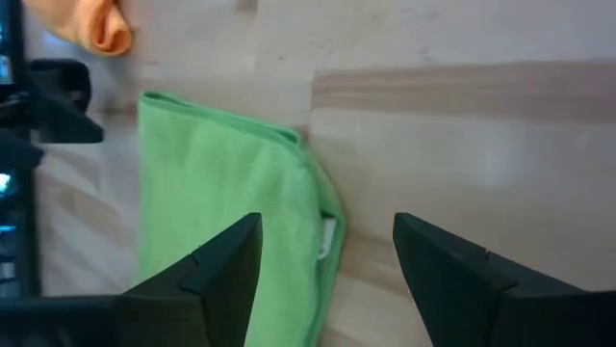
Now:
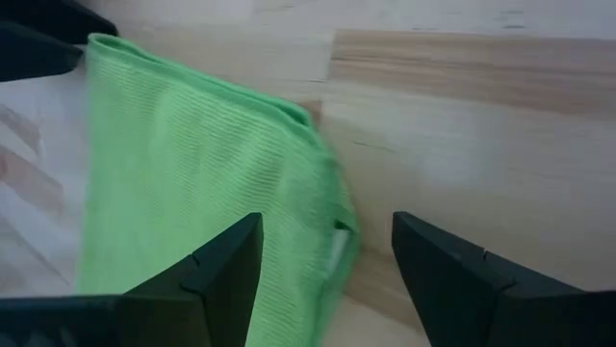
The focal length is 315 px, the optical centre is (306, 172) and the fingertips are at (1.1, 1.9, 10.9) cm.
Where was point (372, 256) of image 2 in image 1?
[357, 237]
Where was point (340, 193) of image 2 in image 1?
[326, 191]
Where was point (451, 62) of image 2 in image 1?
[395, 87]
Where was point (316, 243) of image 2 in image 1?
[311, 231]
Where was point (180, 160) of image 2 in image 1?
[210, 179]
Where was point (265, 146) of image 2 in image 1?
[270, 161]
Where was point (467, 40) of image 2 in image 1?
[403, 72]
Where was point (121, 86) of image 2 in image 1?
[164, 127]
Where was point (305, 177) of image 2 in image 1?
[299, 181]
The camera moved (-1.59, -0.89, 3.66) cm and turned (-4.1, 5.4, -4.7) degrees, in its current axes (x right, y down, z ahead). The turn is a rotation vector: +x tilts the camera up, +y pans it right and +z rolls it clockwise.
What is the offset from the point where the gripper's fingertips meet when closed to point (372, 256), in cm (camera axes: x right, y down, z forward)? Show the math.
In image 1: (357, 237)
Lens distortion: small
Corrected for the turn = (357, 237) rotated by (4.1, -5.4, 4.7) degrees = (322, 216)
Disparity in x = 322 - 372 = -50 px
Pixels from centre = 322 - 306 = 16 px
Depth = (focal length × move right - pixels from centre × move ahead) / disparity = (315 × (-1.59) - 16 × 3.66) / (-50) = (-500.85 - 58.56) / (-50) = -559.41 / (-50) = 11.2 cm
Right of the camera = (x - centre x) × depth / focal length = (372 - 306) × 11.2 / 315 = 2.3 cm
Down from the camera = (y - centre y) × depth / focal length = (256 - 172) × 11.2 / 315 = 3.0 cm
From the fingertips = (right, down, depth) - fingertips = (2.3, 3.0, 11.2) - (1.1, 1.9, 10.9) = (1.2, 1.1, 0.3) cm
Would closing now pinch that exact spot? maybe
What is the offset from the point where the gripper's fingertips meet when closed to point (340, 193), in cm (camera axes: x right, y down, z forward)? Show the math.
In image 1: (326, 191)
Lens distortion: small
Corrected for the turn = (326, 191) rotated by (4.1, -5.4, 4.7) degrees = (296, 169)
Disparity in x = 296 - 340 = -44 px
Pixels from centre = 296 - 306 = -10 px
Depth = (focal length × move right - pixels from centre × move ahead) / disparity = (315 × (-1.59) - (-10) × 3.66) / (-44) = (-500.85 - (-36.6)) / (-44) = -464.25 / (-44) = 10.6 cm
Right of the camera = (x - centre x) × depth / focal length = (340 - 306) × 10.6 / 315 = 1.1 cm
Down from the camera = (y - centre y) × depth / focal length = (193 - 172) × 10.6 / 315 = 0.7 cm
From the fingertips = (right, down, depth) - fingertips = (1.1, 0.7, 10.6) - (1.1, 1.9, 10.9) = (0.0, -1.2, -0.3) cm
Would closing now pinch that exact spot? maybe
